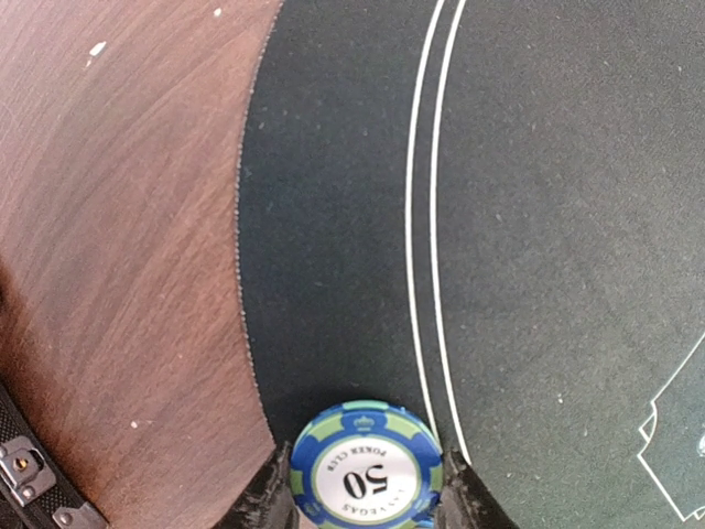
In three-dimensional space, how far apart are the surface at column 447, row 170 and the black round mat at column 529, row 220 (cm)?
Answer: 2.5 cm
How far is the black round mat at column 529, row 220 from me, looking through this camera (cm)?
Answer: 9.0 cm
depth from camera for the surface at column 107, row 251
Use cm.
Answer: 10.3 cm
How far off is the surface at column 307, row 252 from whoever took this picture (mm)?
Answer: 95 mm
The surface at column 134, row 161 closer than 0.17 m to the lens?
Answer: Yep
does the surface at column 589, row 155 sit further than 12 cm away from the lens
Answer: Nope
